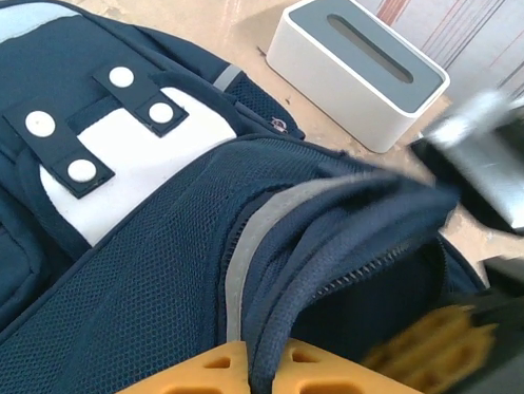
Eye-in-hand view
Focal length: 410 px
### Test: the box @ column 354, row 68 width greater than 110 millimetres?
Yes

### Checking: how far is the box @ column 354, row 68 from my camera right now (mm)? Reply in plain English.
Estimated at 417 millimetres.

